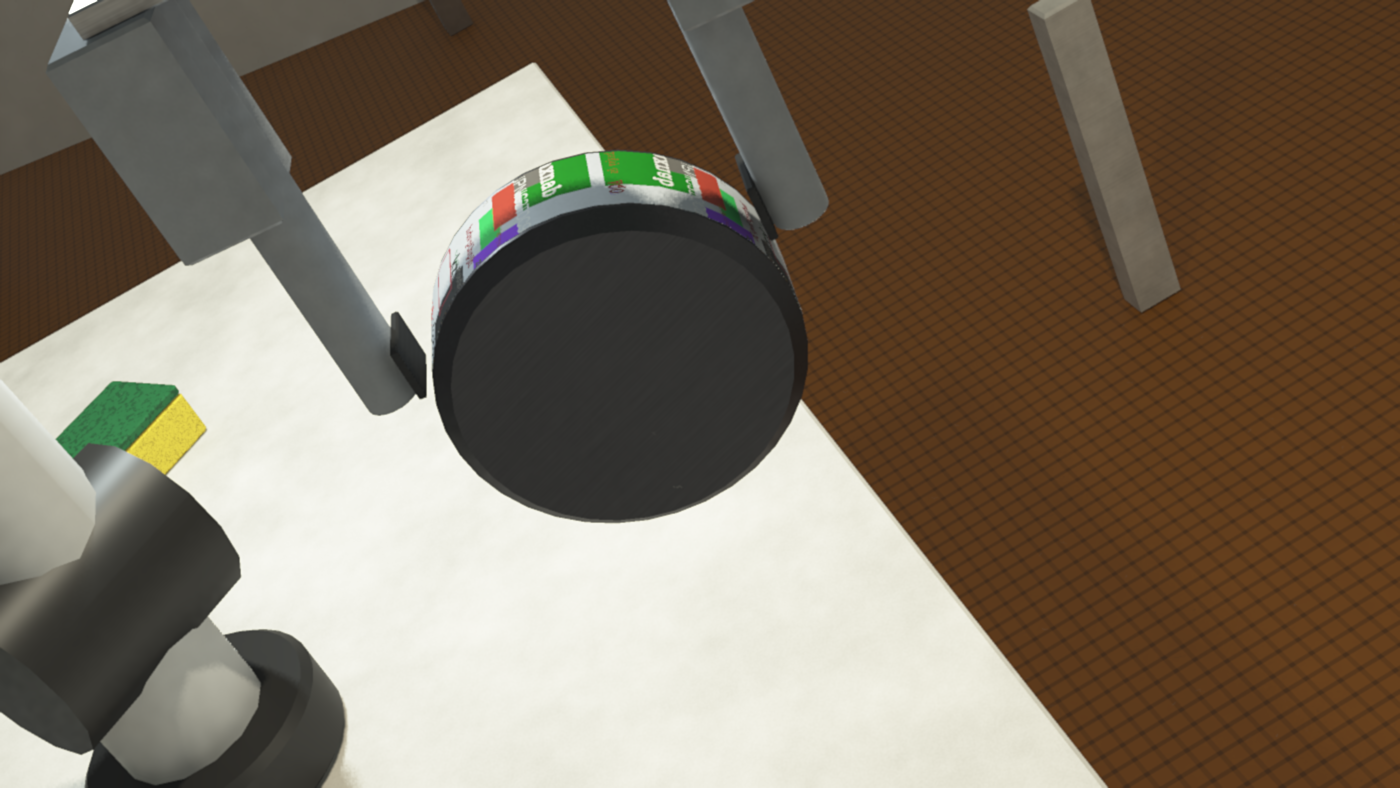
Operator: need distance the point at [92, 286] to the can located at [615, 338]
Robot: 3650 millimetres
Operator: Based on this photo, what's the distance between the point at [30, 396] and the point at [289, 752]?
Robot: 543 millimetres
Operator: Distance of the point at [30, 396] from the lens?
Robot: 1201 millimetres
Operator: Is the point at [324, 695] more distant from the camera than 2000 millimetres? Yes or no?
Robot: No
